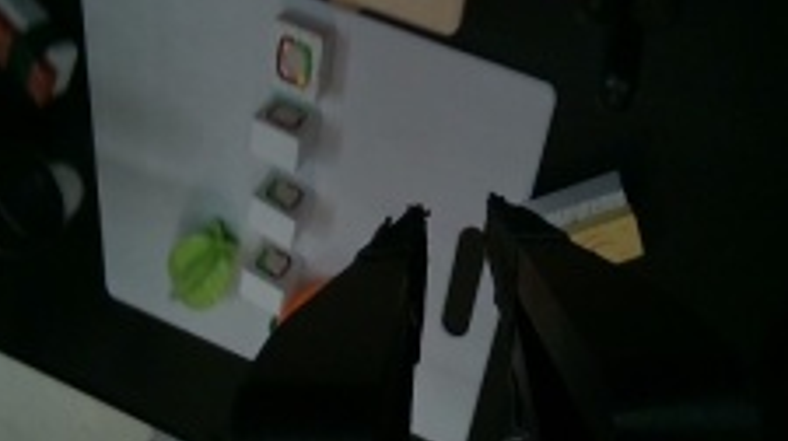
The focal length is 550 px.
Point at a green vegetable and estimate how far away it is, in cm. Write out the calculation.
Pixel: (204, 264)
Edges: (169, 266), (236, 266)
Size in pixels = 236 − 169 = 67 px
True size ≈ 5.4 cm
Distance from the camera = focal length × true size / size in pixels = 550 × 5.4 / 67 = 44.3 cm
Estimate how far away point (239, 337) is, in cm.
50.5
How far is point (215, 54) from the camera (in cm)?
40.8
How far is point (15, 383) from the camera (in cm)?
183.8
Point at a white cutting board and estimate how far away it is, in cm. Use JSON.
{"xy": [180, 40], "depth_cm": 41.2}
